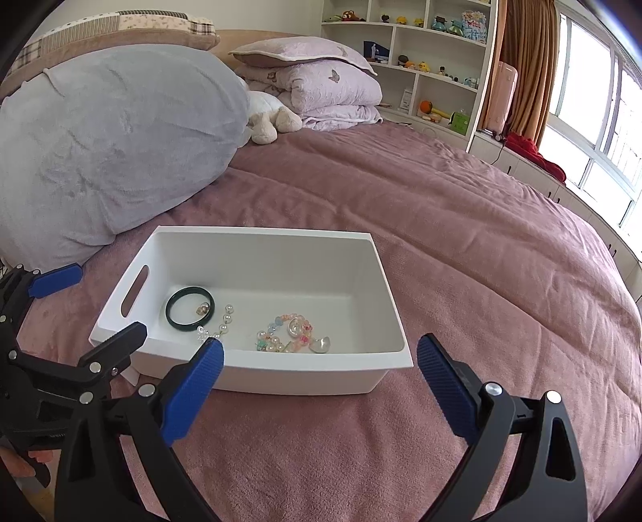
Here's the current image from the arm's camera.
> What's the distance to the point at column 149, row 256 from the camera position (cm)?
26
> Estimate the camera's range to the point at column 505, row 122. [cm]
121
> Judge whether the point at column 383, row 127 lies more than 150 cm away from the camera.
no
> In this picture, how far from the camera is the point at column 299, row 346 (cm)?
28
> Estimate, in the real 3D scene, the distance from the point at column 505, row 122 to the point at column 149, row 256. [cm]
215
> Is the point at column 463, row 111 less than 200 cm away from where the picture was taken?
yes
